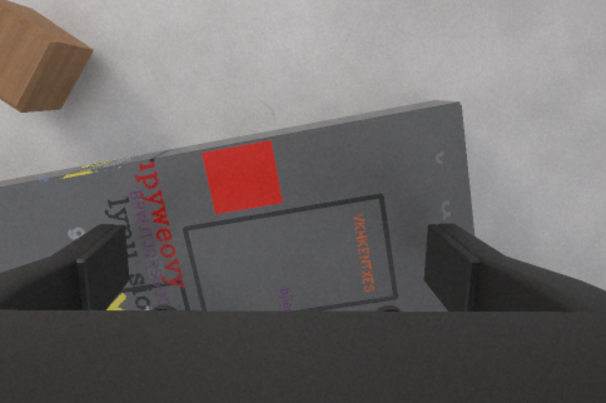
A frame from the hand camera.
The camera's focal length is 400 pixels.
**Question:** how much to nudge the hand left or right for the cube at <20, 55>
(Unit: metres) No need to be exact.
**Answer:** left by 0.08

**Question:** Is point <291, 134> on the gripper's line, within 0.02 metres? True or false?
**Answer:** false

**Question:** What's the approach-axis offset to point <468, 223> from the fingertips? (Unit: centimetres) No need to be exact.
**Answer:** 1

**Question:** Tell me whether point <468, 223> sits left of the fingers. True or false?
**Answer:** false

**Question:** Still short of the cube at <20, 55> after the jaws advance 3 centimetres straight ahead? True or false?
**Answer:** false

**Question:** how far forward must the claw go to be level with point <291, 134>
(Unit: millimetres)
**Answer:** 14

